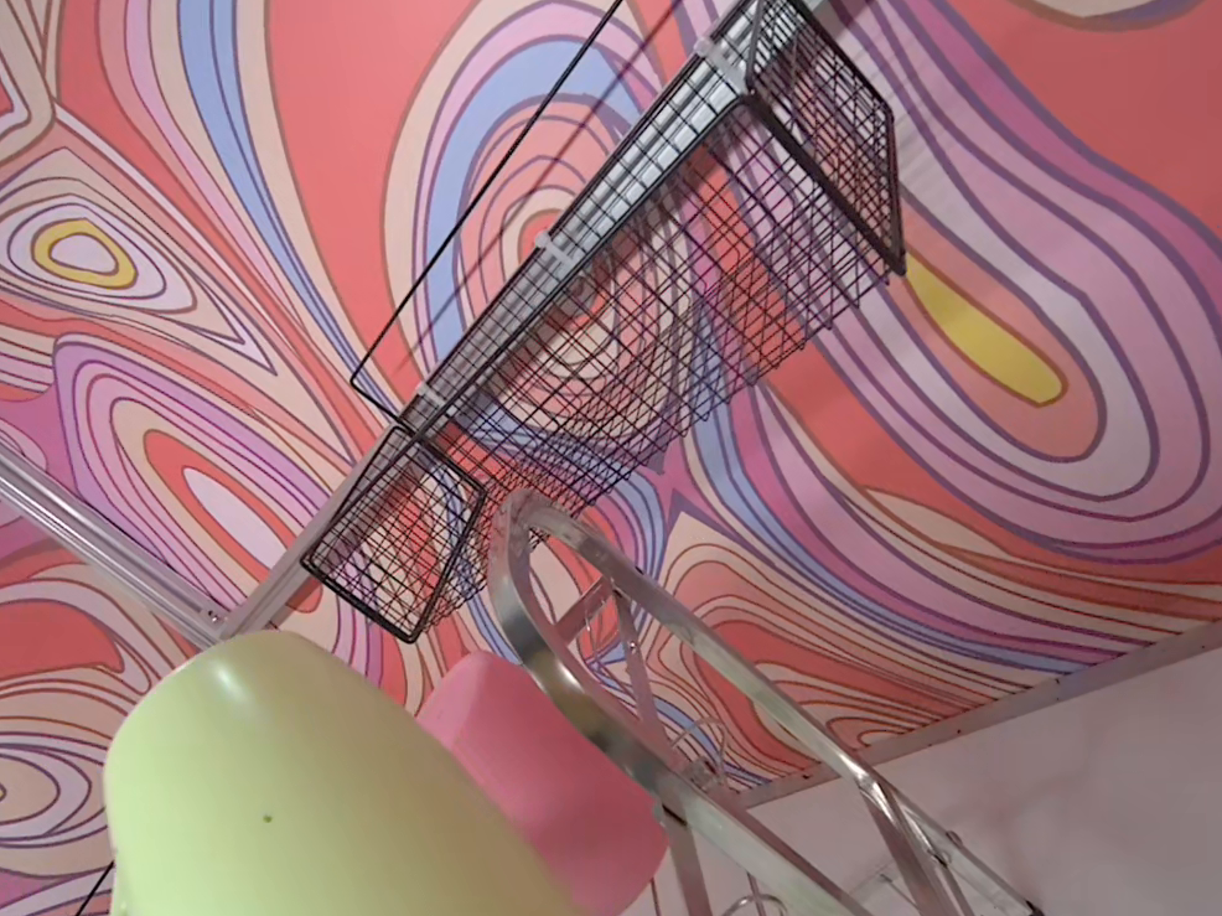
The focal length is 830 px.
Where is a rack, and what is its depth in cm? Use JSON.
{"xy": [725, 233], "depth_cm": 50.8}
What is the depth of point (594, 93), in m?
0.487
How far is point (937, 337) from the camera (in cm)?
50.2
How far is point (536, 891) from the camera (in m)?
0.162
